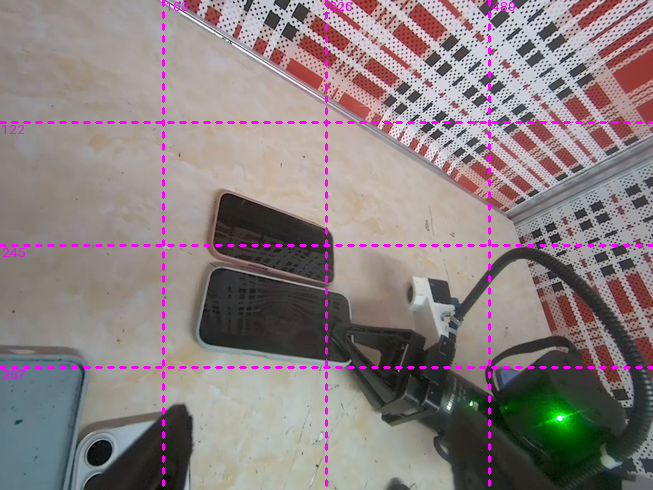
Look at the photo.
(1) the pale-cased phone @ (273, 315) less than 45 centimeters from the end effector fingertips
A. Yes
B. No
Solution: A
